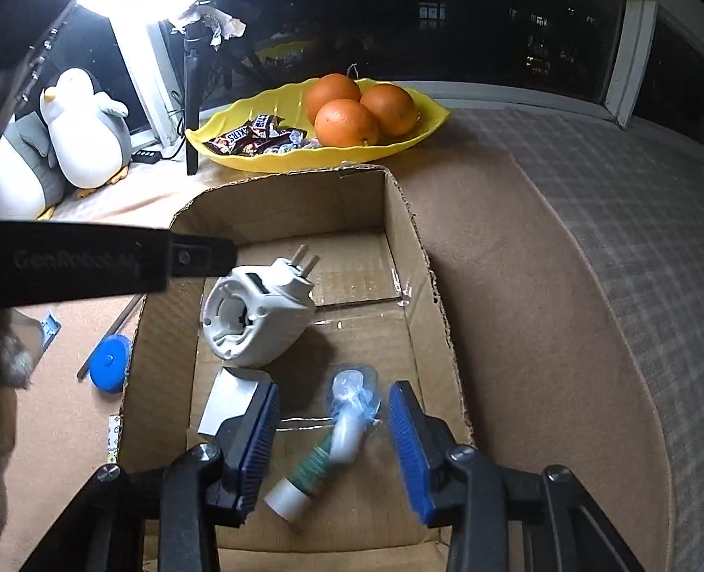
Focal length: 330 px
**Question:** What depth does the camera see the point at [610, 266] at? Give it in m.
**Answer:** 0.262 meters

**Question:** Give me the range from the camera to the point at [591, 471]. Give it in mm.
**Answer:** 158 millimeters

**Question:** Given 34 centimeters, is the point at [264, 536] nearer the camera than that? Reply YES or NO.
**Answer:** YES

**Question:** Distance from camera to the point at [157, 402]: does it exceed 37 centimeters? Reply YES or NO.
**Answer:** NO

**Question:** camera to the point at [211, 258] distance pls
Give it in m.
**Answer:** 0.138 meters

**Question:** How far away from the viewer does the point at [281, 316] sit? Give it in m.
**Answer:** 0.178 meters

